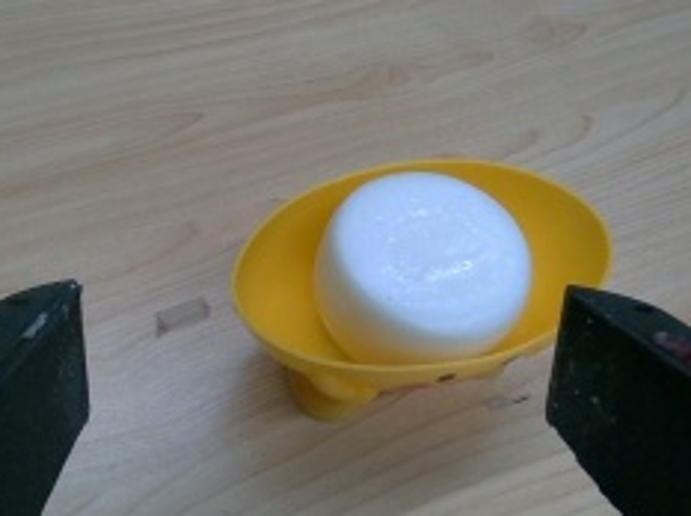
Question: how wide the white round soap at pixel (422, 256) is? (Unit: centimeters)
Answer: The white round soap at pixel (422, 256): about 6.4 centimeters.

